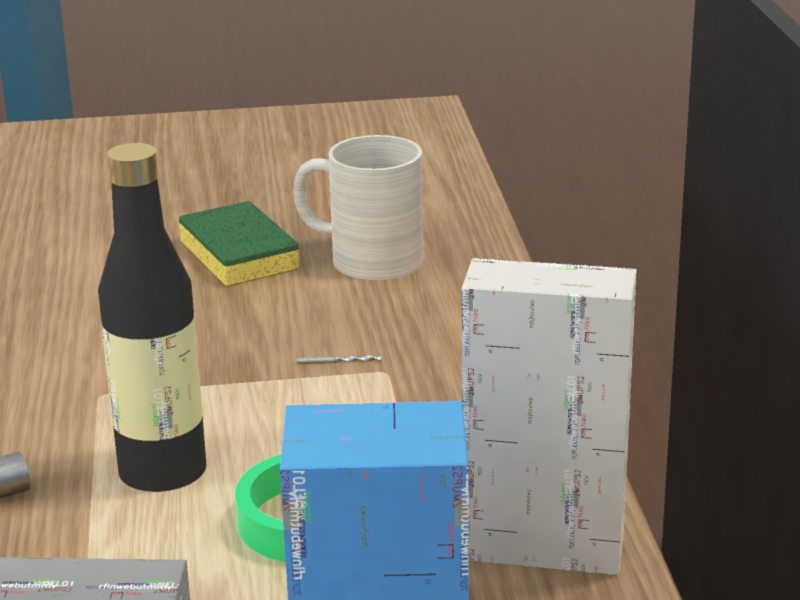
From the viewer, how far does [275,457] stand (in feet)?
3.675

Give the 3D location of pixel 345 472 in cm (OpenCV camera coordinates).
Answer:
(-2.7, 8.6, 85.0)

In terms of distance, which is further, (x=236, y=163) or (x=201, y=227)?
(x=236, y=163)

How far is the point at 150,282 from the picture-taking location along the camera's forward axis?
41.98 inches

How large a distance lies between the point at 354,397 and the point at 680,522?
0.881 metres

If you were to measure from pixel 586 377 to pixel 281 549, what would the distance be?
224mm

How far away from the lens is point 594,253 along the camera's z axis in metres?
2.888

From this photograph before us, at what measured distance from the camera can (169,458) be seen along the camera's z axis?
3.674 ft

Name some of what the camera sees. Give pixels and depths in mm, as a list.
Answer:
- bottle (149, 335): 1077 mm
- mug (370, 205): 1378 mm

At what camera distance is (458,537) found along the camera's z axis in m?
0.868

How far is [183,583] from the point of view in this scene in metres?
0.989

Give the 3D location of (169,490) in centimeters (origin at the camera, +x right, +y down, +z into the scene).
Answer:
(-15.4, 12.7, 113.0)

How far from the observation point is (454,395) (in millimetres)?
1236

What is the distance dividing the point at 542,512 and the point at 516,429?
5.9cm

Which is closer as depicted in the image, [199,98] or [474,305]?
[474,305]

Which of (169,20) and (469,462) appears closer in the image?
(469,462)

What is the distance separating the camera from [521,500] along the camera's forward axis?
1.026m

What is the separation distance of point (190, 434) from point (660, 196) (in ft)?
6.845
